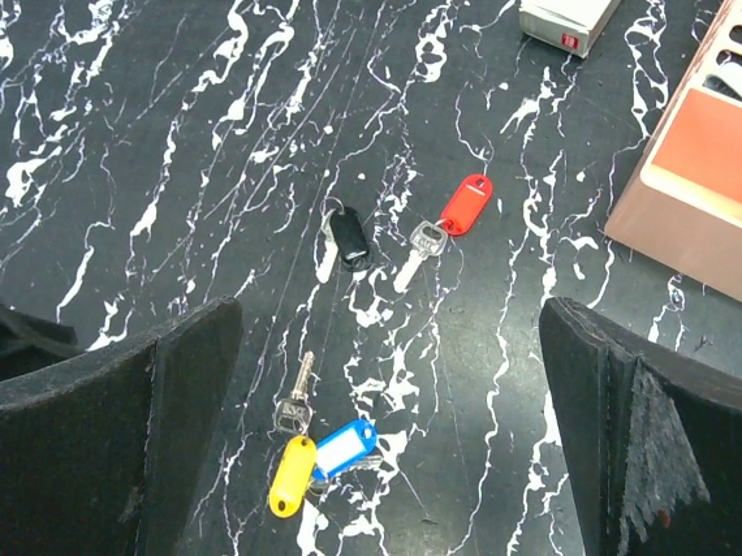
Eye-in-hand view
Starting your eye at the yellow key at pixel [296, 465] in the image and moving it to the red-tagged key at pixel [473, 194], does your gaze move left or right? Answer: Right
A tight bounding box around the yellow key at pixel [296, 465] must grow to also include the red-tagged key at pixel [473, 194]. Which side edge has to be pushed outward, the right or left one? Answer: Right
In a y-up frame laid over the photo, is the y component of the offset vector from the red-tagged key at pixel [473, 194] toward the yellow key at pixel [296, 465] positive or negative? Answer: Negative
